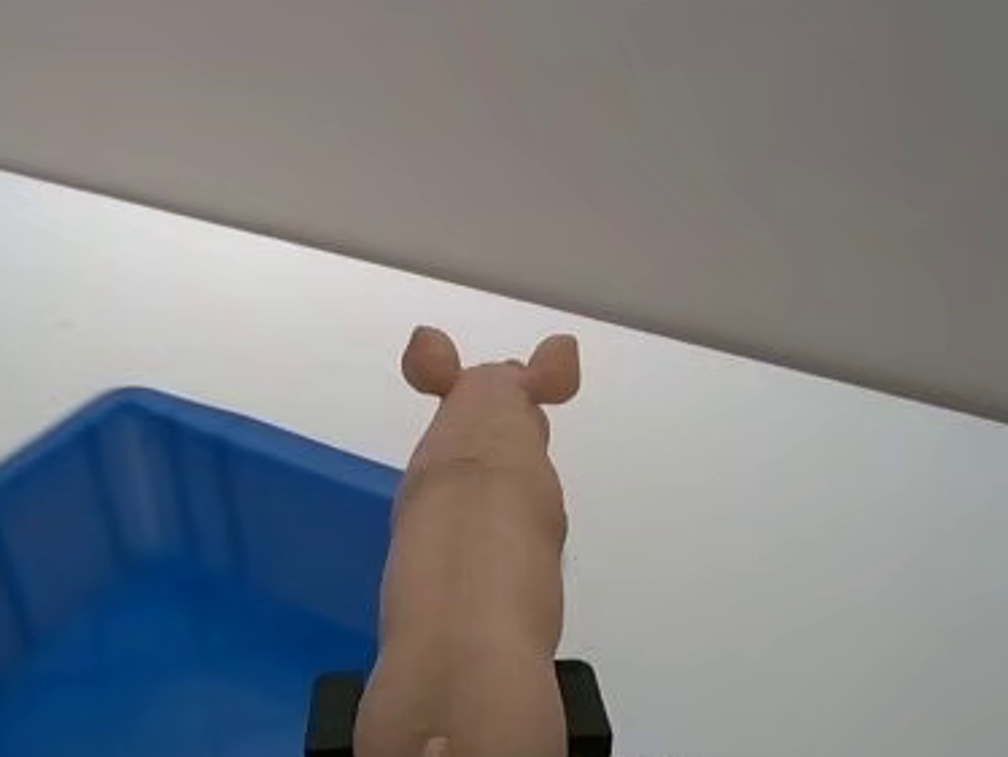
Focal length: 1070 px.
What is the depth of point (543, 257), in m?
0.558
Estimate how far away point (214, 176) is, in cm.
63.9
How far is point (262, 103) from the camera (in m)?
0.593
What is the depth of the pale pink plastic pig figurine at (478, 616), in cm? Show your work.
True size ≈ 2.7 cm
Endpoints: (380, 611), (561, 621)
Size in pixels = sqrt((561 - 380)^2 + (621 - 611)^2) = 181 px
Depth = focal length * true size / size in pixels = 1070 * 2.7 / 181 = 16.0 cm
